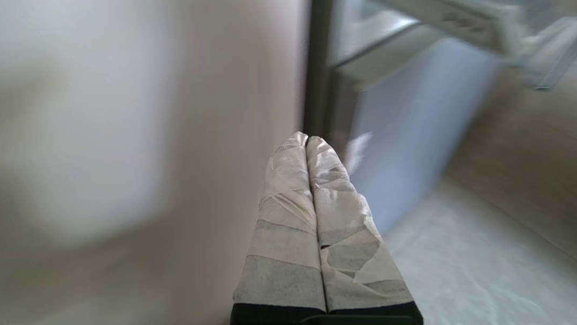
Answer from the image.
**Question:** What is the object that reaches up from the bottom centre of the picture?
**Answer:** a gripper with two taped fingers

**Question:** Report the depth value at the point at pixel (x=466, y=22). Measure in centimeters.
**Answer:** Around 40.4 cm.

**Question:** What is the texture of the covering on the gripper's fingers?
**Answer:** wrinkled, overlapping strips of tape

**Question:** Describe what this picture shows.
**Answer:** A gripper with two closed, tape-wrapped fingers points forward beside a blurry pale surface on the left, with a grey boxy object and a tiled floor on the right.

